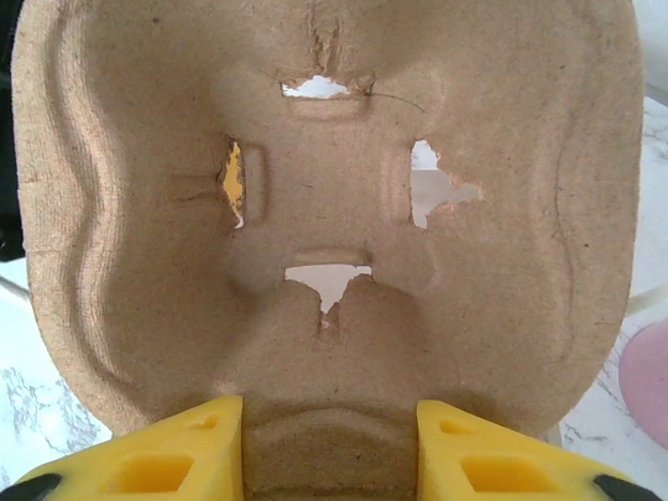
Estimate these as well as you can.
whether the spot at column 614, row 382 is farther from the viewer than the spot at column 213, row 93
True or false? True.
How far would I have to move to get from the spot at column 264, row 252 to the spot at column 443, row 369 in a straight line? Approx. 2.0 in.
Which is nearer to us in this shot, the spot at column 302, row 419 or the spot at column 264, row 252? The spot at column 302, row 419.
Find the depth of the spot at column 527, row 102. Approx. 3.6 in.
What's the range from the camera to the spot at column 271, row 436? Approx. 3.4 in.
